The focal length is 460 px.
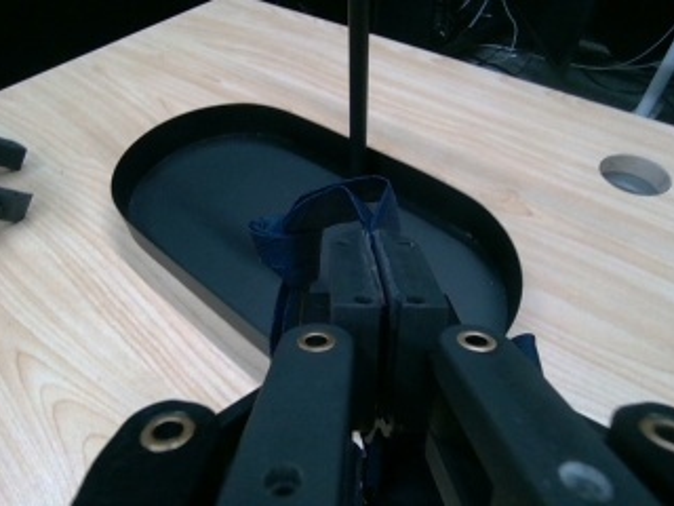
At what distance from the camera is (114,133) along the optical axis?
1.334ft

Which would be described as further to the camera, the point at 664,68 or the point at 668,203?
the point at 664,68

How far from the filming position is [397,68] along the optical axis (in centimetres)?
46.8

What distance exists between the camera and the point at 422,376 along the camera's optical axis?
0.08 m

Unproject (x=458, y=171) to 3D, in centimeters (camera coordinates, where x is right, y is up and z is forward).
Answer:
(9.4, 6.3, 35.5)

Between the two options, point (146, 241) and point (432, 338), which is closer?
point (432, 338)

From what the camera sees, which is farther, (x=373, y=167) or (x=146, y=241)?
(x=373, y=167)

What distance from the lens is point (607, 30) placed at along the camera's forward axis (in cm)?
166.7

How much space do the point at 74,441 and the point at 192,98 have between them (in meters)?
0.33

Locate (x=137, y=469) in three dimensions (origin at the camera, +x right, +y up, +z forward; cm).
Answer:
(-2.3, -2.5, 5.2)

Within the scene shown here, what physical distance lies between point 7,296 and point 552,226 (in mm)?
361

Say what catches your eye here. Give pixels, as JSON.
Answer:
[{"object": "dark blue strap", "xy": [308, 224]}]

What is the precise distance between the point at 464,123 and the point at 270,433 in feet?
1.27

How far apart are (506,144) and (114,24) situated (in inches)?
37.58

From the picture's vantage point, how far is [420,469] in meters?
0.09

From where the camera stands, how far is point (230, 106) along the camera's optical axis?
37.3 centimetres

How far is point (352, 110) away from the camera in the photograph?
289 mm

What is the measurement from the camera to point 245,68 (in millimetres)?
479
